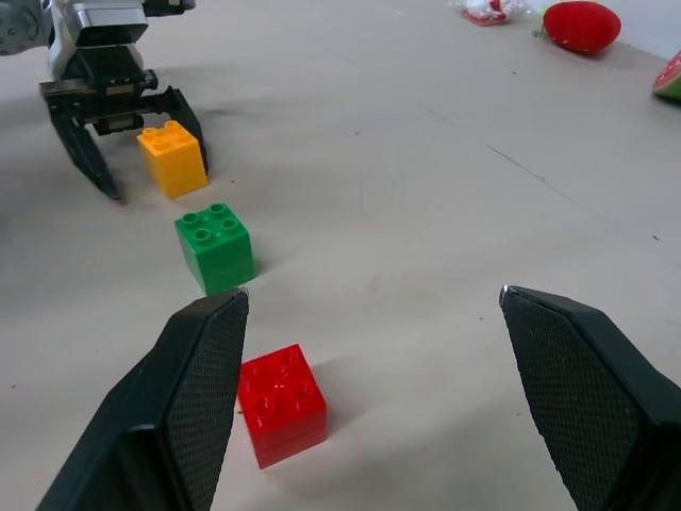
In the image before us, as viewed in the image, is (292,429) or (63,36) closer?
(292,429)

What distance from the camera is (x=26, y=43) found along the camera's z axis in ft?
1.010

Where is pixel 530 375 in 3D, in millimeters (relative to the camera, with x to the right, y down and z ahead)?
(41, 26, 89)

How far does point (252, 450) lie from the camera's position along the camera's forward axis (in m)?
0.175

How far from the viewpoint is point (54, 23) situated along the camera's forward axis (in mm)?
278

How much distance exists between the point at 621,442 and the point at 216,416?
0.066m

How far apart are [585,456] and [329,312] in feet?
0.535

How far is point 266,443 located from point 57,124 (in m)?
0.256

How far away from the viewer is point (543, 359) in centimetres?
8.3

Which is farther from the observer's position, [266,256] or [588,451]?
[266,256]

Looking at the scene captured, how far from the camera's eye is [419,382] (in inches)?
7.69

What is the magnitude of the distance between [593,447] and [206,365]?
0.065 m

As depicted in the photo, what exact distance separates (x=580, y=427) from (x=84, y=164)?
0.303 meters

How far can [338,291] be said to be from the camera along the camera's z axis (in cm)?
23.7

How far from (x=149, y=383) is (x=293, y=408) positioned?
9.7cm

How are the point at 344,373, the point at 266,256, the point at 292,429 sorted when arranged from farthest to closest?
the point at 266,256 > the point at 344,373 > the point at 292,429

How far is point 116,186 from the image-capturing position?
0.295 metres

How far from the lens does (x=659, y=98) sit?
1.516ft

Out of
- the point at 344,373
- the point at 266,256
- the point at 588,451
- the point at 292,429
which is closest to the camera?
the point at 588,451

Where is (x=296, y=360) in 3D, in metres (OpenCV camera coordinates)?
(-0.015, 0.041, 0.163)

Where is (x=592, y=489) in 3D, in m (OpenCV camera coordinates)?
(0.042, 0.038, 0.068)

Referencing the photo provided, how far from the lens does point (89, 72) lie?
0.908 feet

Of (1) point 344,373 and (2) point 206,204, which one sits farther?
(2) point 206,204
